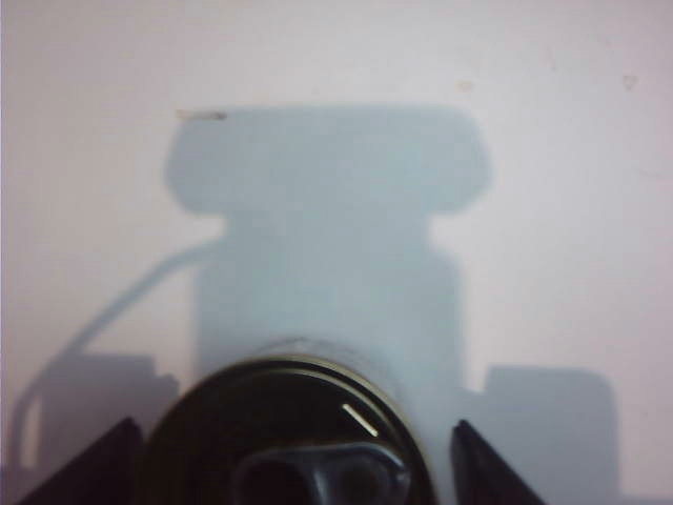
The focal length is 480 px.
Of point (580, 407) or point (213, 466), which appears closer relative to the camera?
point (213, 466)

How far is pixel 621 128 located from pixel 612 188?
0.015 m

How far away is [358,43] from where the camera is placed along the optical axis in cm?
12.7

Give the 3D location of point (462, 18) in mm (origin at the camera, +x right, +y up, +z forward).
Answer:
(31, 61, 125)

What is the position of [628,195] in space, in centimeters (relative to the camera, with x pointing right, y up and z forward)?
(7.1, 1.4, 11.9)

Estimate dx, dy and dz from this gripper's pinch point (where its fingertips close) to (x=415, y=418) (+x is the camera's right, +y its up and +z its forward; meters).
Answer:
(0.027, -0.004, 0.023)

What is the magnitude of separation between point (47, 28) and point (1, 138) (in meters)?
0.033

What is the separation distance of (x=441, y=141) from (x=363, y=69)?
28mm

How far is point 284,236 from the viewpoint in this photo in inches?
4.91

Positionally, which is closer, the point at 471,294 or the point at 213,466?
the point at 213,466

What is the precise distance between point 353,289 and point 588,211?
0.062 m

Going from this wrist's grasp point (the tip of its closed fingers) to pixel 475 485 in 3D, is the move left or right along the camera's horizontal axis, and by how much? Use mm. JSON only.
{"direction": "right", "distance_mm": 33}

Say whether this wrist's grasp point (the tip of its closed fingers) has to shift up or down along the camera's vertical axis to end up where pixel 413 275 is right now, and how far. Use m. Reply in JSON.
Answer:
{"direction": "up", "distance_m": 0.031}

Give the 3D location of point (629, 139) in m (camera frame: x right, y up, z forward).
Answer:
(0.072, 0.028, 0.120)

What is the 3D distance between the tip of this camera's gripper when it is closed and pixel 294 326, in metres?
0.033

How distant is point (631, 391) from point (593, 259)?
33mm

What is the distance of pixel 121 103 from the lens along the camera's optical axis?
0.131 metres

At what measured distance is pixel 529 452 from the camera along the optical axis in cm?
11.7

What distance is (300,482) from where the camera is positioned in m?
0.085

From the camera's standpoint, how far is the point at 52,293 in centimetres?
12.8

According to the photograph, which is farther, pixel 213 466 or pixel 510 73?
pixel 510 73

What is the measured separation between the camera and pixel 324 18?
12.8 centimetres

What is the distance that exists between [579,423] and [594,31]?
98mm

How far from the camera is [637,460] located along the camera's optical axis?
115mm

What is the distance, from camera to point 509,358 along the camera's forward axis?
0.389 feet
